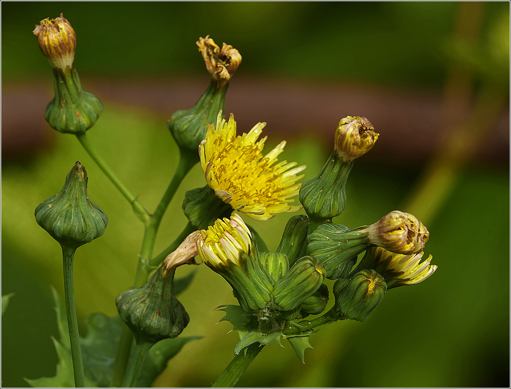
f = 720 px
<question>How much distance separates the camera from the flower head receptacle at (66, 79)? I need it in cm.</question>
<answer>10.8 centimetres</answer>
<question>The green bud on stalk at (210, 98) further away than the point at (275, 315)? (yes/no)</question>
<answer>Yes</answer>
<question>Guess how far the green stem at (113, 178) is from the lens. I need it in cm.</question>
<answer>10.7 centimetres</answer>
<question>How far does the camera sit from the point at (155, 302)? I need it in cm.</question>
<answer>9.6 centimetres</answer>
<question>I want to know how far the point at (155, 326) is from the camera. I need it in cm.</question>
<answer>9.6 centimetres</answer>
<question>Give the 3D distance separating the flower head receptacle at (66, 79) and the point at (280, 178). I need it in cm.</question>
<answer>3.6 centimetres</answer>
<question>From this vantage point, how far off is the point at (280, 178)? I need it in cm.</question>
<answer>10.9 centimetres</answer>
